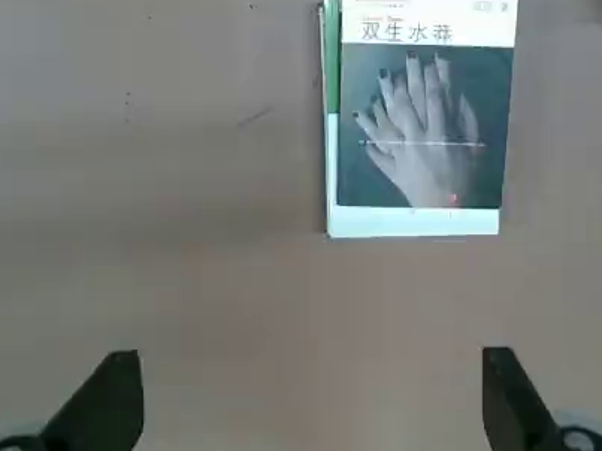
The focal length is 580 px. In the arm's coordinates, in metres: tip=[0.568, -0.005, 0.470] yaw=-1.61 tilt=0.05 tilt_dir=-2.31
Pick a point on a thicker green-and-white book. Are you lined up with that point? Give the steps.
Thicker green-and-white book: pixel (330, 124)
Where the gripper would land: (325, 141)
Offset right in the image ~ 0.005 m
Offset up in the image ~ 0.016 m
Image right, in the arm's axes = (cos(yaw), sin(yaw)) = (cos(-1.61), sin(-1.61)) = (-0.039, -0.999)
Image up, in the arm's axes = (-sin(yaw), cos(yaw)) = (0.999, -0.039)
Move = offset right * image right + offset up * image up = 0.005 * (-0.039, -0.999) + 0.016 * (0.999, -0.039) = (0.016, -0.006) m
Target = tip + move = (0.568, -0.005) + (0.016, -0.006) = (0.584, -0.011) m
Length of the move = sqrt(0.016**2 + (-0.006)**2) = 0.017 m
Lined up (within 0.02 m)? 0.017 < 0.02, so yes
